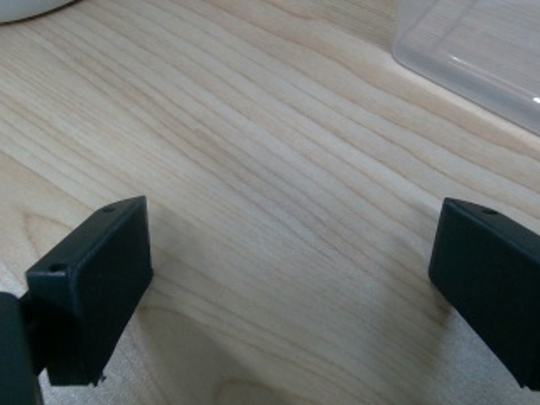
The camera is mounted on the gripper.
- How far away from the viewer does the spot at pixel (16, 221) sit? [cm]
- 13.1cm
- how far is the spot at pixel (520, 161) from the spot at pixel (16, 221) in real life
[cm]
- 19.5cm
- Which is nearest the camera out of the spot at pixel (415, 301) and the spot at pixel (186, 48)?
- The spot at pixel (415, 301)
